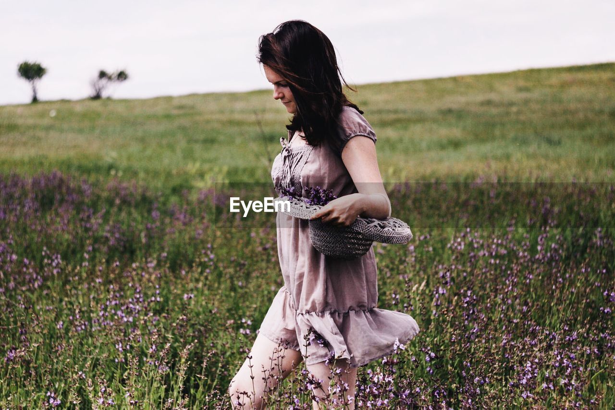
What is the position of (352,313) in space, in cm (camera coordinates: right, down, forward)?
(17, 41, 214)

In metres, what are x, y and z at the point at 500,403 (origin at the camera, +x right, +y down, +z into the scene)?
(0.89, 0.91, 2.61)

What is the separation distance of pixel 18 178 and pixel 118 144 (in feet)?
23.5

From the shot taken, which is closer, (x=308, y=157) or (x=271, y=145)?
(x=308, y=157)

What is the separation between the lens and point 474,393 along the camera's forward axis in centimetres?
247

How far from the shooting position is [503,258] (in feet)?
15.0

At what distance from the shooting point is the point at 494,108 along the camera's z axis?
66.9 ft

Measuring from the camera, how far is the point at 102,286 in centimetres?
381

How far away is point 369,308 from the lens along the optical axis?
7.22 ft

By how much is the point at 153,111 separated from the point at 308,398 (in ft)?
80.8

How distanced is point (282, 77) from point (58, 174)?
5.99m

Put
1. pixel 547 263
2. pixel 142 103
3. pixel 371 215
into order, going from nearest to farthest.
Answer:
1. pixel 371 215
2. pixel 547 263
3. pixel 142 103

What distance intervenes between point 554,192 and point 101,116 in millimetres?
20475

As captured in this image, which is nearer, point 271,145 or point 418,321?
point 418,321

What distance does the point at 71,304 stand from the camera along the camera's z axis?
12.8ft

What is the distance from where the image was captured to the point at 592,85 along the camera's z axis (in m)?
23.9

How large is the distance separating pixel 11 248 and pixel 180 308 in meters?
2.08

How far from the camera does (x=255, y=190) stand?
812 cm

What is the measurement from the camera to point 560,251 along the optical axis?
451 centimetres

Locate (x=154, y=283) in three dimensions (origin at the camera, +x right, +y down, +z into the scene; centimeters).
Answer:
(-104, 53, 384)

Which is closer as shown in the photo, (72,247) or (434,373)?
(434,373)

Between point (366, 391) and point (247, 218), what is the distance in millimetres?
4245

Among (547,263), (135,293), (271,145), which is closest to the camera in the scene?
(135,293)
